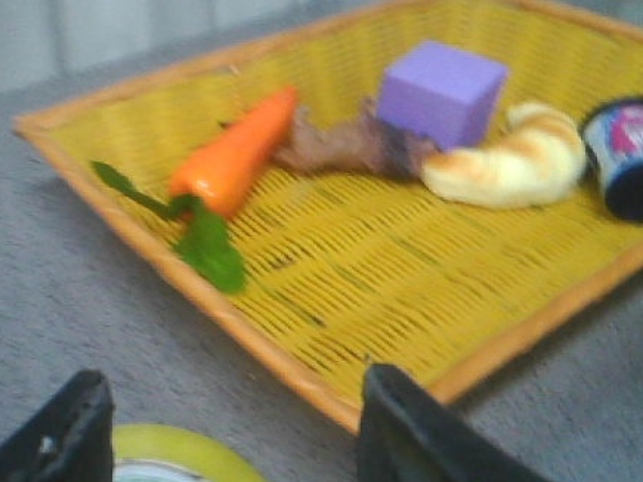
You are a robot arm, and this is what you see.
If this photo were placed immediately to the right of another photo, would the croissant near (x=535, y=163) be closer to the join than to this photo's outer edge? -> no
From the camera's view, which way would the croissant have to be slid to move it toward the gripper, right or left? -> left
